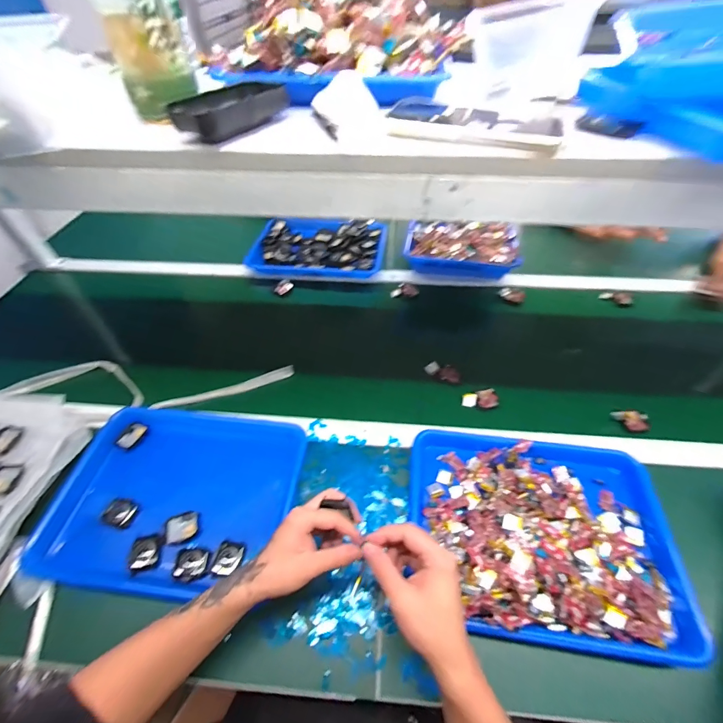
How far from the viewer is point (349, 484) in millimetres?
526

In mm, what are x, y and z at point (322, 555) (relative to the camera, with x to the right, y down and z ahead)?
(-41, 203, 366)

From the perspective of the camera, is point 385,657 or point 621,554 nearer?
point 385,657

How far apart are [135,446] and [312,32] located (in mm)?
603

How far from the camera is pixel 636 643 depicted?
1.238 feet

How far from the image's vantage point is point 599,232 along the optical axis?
2.822 feet

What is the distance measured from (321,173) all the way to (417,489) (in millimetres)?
412

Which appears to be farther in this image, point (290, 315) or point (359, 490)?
point (290, 315)

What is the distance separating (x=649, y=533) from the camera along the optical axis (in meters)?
0.464

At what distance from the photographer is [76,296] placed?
100.0 centimetres

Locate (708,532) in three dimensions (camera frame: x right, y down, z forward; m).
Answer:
(0.504, 0.248, 0.508)

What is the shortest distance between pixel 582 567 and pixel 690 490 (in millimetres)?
280

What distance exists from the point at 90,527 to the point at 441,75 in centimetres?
72.6

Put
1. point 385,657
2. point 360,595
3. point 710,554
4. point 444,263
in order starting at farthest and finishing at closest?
point 444,263
point 710,554
point 360,595
point 385,657

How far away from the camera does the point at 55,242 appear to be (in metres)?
0.963

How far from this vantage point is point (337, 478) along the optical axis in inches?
21.11

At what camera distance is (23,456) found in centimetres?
52.7

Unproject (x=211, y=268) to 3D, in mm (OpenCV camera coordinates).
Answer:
(-383, -238, 896)

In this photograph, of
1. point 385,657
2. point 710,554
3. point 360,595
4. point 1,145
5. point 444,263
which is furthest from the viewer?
point 444,263

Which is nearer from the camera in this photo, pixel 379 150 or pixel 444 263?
pixel 379 150

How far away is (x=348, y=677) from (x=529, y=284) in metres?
0.803

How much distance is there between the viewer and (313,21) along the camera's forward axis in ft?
1.114

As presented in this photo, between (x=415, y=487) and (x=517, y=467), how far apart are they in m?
0.156
